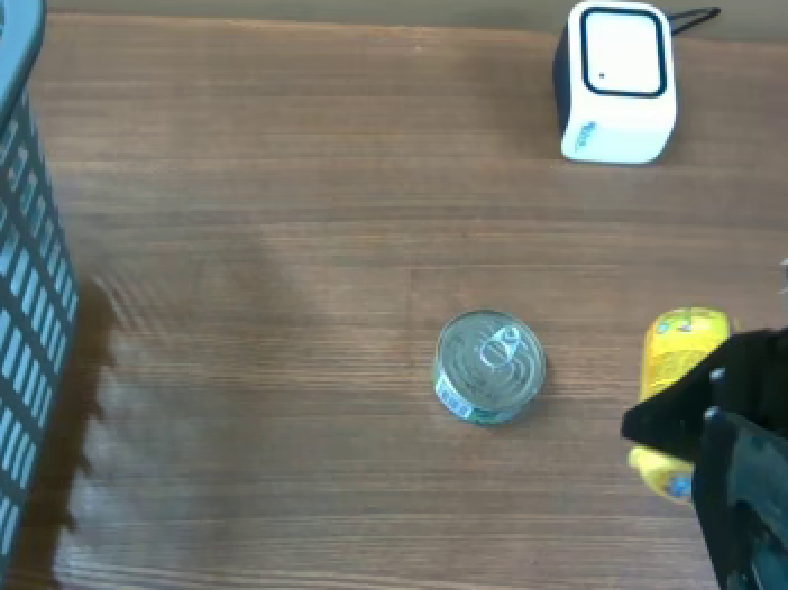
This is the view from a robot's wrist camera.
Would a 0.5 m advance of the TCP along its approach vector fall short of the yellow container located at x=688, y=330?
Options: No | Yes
No
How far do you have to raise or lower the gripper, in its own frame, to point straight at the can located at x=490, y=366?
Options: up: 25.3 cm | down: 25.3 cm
down: 25.3 cm
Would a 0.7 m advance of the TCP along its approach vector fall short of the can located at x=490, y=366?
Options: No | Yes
No
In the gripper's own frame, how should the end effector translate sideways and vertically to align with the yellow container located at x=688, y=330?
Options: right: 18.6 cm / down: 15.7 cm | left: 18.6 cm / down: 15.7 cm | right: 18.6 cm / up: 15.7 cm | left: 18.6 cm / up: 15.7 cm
right: 18.6 cm / down: 15.7 cm
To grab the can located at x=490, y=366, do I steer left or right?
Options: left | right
right
